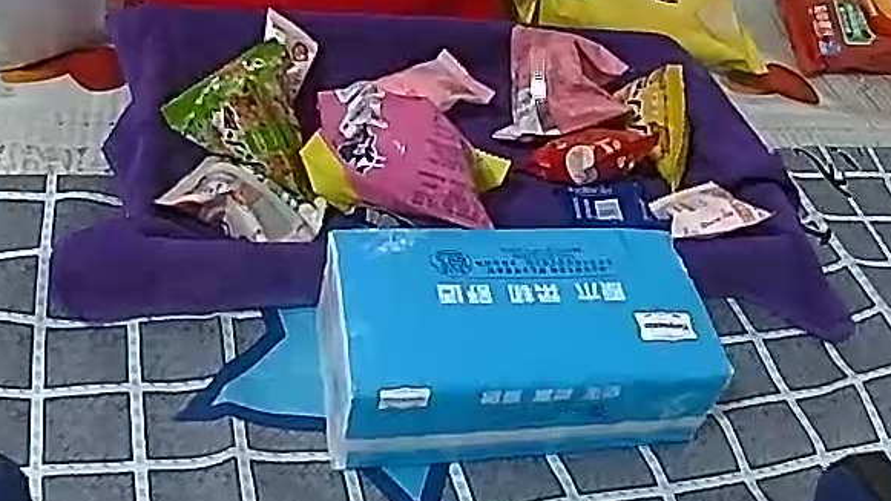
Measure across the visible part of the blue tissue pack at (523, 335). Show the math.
Actual size ≈ 9.3 cm
Edge pixels: (521, 231), (526, 456)
Size in the image = √((526 - 521)² + (456 - 231)²) = 225 px
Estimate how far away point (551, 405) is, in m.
0.354
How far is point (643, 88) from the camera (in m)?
0.518
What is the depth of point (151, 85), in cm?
48.7
